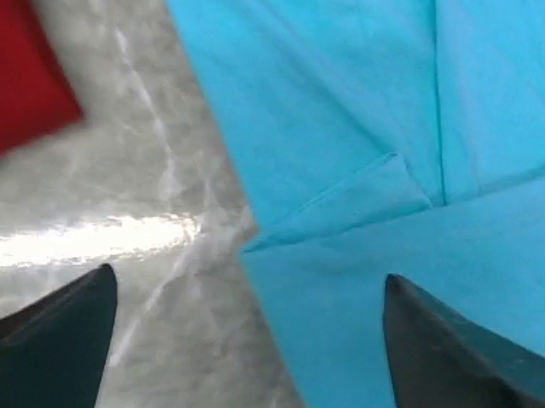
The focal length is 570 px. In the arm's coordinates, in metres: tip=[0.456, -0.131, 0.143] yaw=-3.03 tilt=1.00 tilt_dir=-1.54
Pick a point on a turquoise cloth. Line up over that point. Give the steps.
Turquoise cloth: at (419, 74)
Spot straight below the gripper: (229, 285)
Gap right in the picture ≈ 0.092 m
Gap up in the picture ≈ 0.106 m
Picture right, in the arm's axes = (cos(yaw), sin(yaw)) = (cos(-3.03), sin(-3.03)) = (-0.994, -0.111)
Picture up, in the arm's axes = (-sin(yaw), cos(yaw)) = (0.111, -0.994)
Move = gap right * picture right + gap up * picture up = 0.092 * (-0.994, -0.111) + 0.106 * (0.111, -0.994) = (-0.080, -0.116) m
New position = tip + move = (0.456, -0.131) + (-0.080, -0.116) = (0.376, -0.247) m
Length of the move = sqrt((-0.080)^2 + (-0.116)^2) = 0.141 m
Lined up before moving (within 0.02 m)? 0.141 >= 0.02, so no
